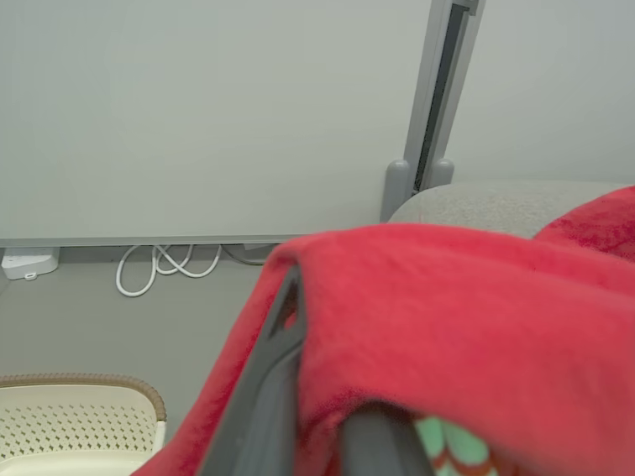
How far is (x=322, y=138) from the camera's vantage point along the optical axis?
67.8cm

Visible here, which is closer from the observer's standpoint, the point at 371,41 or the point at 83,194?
the point at 371,41

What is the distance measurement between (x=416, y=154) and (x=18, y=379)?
25.26 inches

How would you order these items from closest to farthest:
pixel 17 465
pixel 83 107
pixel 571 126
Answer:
pixel 17 465 < pixel 83 107 < pixel 571 126

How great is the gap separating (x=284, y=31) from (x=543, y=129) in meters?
0.453

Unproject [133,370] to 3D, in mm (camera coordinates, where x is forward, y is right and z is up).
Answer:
(643, -293, -211)

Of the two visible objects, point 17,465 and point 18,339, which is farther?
point 18,339

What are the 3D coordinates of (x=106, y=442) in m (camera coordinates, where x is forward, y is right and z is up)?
(0.509, -0.270, -0.262)

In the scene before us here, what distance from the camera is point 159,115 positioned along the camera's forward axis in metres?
0.636

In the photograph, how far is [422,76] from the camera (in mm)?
625

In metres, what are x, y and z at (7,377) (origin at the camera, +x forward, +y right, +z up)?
(0.447, -0.347, -0.156)

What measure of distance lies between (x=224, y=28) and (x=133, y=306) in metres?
0.496

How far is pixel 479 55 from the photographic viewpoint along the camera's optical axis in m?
0.608

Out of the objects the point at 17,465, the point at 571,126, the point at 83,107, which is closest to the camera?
the point at 17,465

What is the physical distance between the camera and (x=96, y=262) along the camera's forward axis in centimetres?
83.5

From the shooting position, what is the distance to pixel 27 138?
25.33 inches

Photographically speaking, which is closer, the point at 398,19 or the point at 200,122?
the point at 398,19

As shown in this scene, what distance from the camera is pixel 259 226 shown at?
2.561 ft

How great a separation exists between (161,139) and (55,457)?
0.474 metres

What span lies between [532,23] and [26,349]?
932mm

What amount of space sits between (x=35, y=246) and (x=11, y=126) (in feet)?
0.898

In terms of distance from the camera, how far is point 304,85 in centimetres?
62.2

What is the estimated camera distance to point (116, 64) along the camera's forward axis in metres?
0.587
